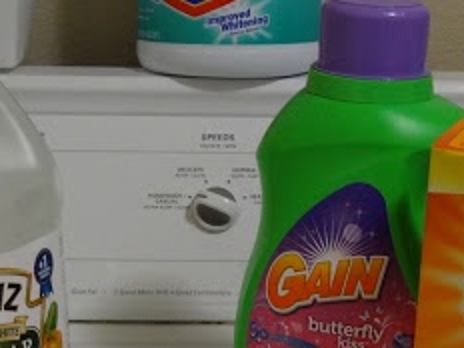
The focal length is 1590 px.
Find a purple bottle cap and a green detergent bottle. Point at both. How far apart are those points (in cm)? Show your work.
Purple bottle cap: pixel (375, 37), depth ≈ 87.9 cm
Green detergent bottle: pixel (341, 247), depth ≈ 91.6 cm
Difference across the image ≈ 11.7 cm
Depth difference = 91.6 − 87.9 = 3.7 cm
Straight-line distance = √(difference across the image² + depth difference²) = √(11.7² + 3.7²) = 12.3 cm
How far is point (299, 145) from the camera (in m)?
0.911
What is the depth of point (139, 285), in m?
1.126
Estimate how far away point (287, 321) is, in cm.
94.4
